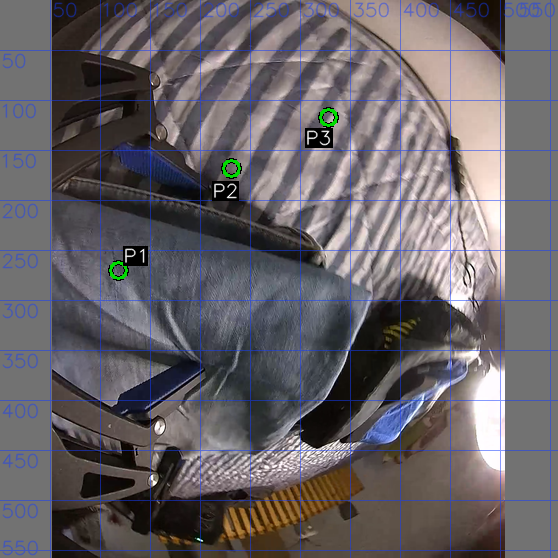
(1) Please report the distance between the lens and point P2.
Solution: That's 105 mm.
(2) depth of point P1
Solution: I'd estimate 82 mm.
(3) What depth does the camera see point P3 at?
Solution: Approximately 102 mm.
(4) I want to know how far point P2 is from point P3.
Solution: It comes to 72 mm.
